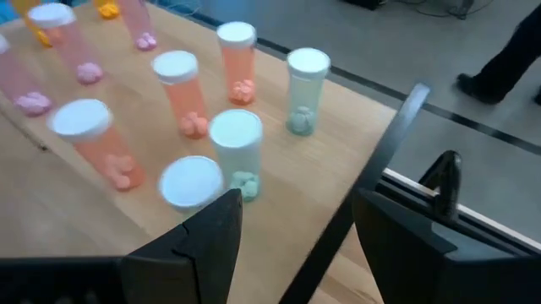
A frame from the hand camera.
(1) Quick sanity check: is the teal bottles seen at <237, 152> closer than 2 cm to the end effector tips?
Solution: no
